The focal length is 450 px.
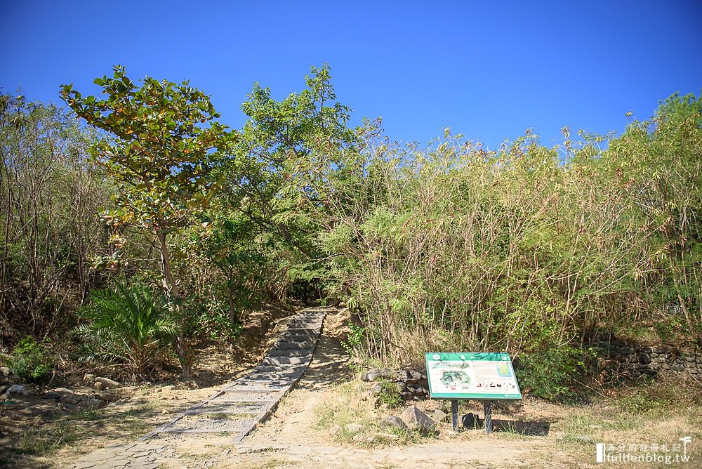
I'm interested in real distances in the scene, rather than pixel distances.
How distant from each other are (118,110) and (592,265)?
6.82 metres

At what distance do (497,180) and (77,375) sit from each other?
21.9 feet

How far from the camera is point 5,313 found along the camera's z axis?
23.5 feet

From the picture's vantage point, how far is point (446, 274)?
5906 millimetres

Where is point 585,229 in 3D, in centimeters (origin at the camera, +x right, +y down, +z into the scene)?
(292, -7, 561)

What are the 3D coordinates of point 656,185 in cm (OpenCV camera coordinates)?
(439, -70, 649)

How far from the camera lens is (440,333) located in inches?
233

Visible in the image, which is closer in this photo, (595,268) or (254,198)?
(595,268)

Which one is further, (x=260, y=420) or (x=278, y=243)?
(x=278, y=243)

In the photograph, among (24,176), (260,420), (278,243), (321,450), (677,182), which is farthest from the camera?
(278,243)

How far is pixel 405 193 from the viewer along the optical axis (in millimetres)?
6547

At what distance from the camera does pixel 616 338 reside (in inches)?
266

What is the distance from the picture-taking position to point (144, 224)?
7.01 m

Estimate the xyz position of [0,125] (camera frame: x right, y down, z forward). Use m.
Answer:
(-5.72, -1.78, 7.34)

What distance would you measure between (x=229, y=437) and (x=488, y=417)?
8.73 feet

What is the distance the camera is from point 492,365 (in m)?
4.77

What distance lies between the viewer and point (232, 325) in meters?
7.93

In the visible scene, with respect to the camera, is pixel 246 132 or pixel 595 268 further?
pixel 246 132

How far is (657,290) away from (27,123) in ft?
34.0

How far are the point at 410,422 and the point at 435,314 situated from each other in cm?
186

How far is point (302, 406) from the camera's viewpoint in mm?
5945

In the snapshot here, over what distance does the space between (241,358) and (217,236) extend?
2.36 m

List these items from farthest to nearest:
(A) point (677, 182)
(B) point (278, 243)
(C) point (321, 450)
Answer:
(B) point (278, 243) > (A) point (677, 182) > (C) point (321, 450)
